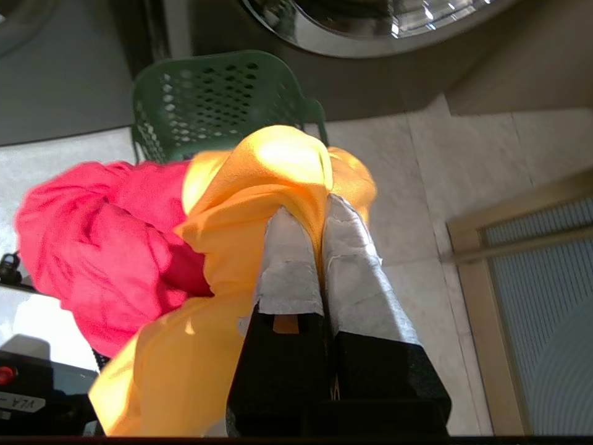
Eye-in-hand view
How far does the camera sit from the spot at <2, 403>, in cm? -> about 56.8cm
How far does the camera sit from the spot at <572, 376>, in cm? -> about 74.4cm
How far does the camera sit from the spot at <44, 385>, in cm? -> about 58.6cm
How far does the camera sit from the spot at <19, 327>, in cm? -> about 60.2cm
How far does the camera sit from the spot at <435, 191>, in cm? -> about 105.9cm
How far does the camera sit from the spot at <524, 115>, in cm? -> about 116.8cm
